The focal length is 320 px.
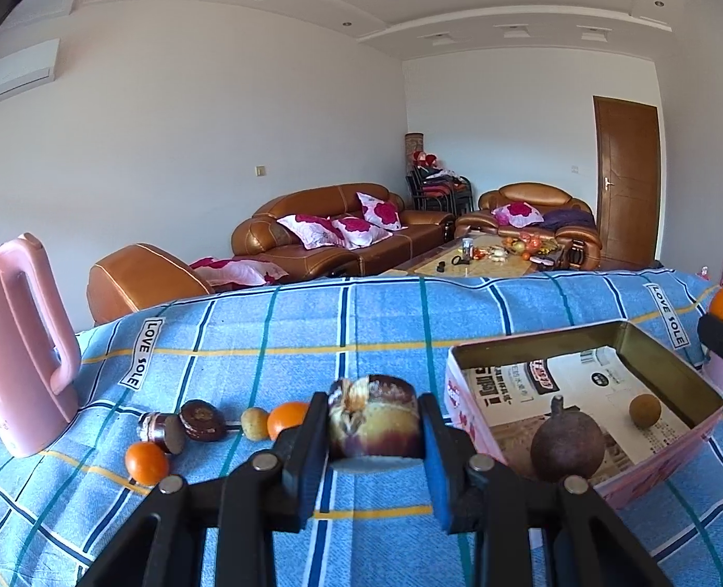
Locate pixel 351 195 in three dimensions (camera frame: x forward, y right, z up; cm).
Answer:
(303.5, -9.8, 96.1)

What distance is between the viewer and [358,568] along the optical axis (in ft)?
0.382

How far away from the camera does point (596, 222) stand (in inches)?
123.57

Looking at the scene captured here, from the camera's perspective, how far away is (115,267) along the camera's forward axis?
918 millimetres

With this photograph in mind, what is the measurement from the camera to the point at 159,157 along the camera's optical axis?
1777 mm

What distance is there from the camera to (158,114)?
66.02 inches

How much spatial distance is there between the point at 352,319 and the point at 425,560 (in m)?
0.221

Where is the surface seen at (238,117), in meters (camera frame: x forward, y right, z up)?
(2.213, -1.015, 1.477)

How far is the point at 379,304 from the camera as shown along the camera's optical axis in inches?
12.28

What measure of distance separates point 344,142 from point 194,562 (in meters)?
3.600

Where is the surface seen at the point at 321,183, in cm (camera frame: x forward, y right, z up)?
(306.8, -40.3, 110.7)

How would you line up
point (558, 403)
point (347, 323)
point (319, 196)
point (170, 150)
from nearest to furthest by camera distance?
1. point (558, 403)
2. point (347, 323)
3. point (170, 150)
4. point (319, 196)

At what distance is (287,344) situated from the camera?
0.295 m

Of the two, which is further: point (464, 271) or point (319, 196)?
point (319, 196)

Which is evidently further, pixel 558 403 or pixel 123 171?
pixel 123 171

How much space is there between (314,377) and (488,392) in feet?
0.486

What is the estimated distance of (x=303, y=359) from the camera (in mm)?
284

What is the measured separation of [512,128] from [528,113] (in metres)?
0.318

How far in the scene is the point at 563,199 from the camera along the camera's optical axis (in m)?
2.973

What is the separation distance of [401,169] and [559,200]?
2.094m

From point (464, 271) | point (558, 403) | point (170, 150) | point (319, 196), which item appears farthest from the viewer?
point (319, 196)

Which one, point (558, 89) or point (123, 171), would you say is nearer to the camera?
point (123, 171)

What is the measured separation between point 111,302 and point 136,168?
1.286 m
